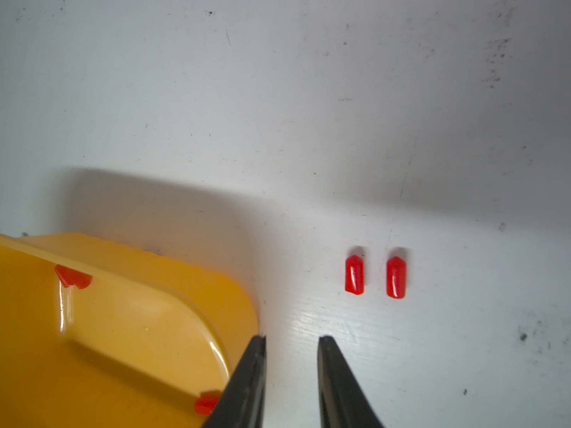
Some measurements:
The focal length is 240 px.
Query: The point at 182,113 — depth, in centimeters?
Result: 19.0 centimeters
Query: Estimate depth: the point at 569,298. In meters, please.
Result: 0.135 meters
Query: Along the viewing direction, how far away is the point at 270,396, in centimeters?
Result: 19.6 centimeters
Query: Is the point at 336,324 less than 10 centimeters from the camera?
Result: nope
